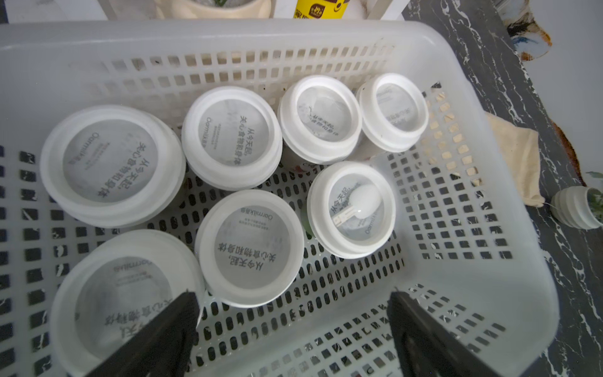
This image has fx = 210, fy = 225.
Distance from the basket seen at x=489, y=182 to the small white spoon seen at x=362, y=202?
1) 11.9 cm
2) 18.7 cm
1
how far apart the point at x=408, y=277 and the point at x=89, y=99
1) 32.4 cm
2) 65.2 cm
1
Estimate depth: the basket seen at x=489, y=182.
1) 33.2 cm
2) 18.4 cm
2
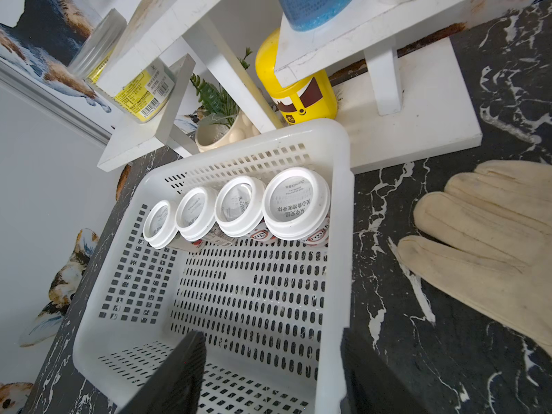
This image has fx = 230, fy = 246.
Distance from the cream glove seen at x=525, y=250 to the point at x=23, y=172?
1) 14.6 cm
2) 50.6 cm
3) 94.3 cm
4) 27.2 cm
3
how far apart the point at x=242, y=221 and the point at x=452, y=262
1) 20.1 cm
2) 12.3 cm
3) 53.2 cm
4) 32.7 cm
1
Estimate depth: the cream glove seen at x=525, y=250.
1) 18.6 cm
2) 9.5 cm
1
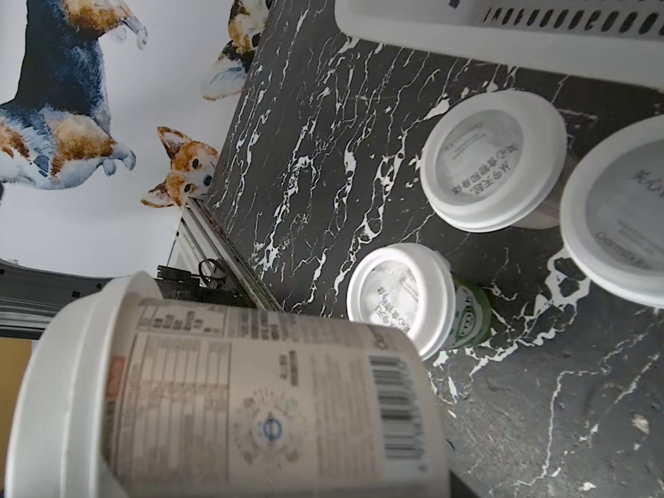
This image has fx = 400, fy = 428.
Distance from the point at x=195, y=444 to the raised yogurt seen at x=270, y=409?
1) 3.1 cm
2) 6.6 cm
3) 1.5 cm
3
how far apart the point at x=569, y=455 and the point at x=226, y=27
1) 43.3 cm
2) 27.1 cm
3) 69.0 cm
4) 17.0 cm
3
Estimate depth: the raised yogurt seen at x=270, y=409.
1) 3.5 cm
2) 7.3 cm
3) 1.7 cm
2
